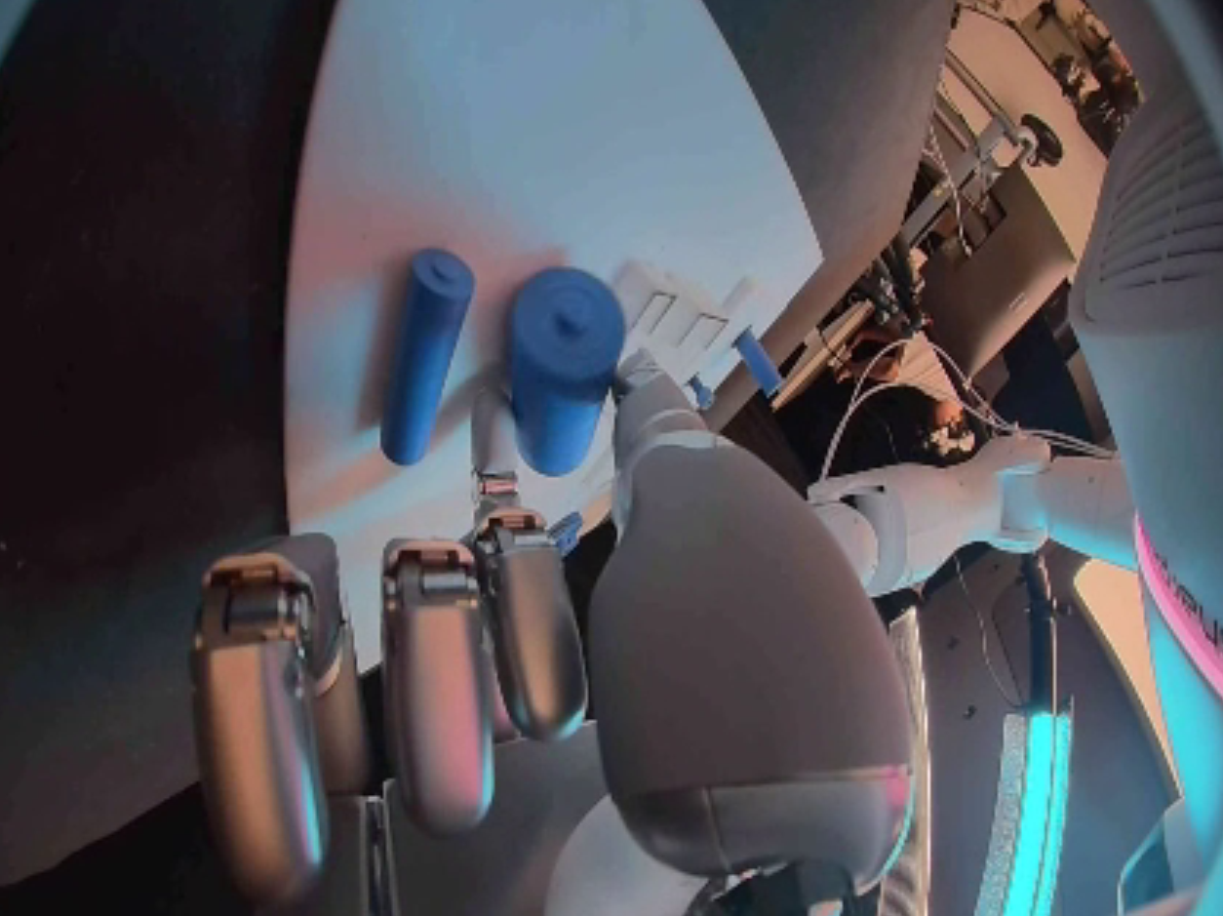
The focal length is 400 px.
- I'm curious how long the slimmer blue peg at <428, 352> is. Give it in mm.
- Looks like 48 mm.
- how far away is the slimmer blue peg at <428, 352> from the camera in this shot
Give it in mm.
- Depth: 79 mm.
